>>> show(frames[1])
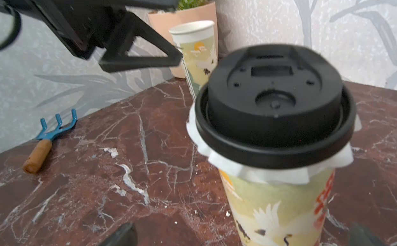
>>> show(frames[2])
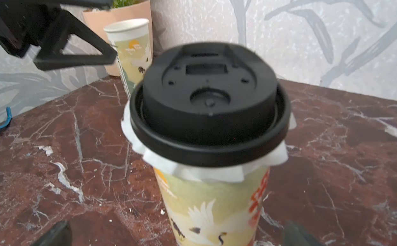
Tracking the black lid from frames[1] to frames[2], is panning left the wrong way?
no
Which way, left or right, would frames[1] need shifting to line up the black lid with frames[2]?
left
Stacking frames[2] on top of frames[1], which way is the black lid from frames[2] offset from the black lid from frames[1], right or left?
left
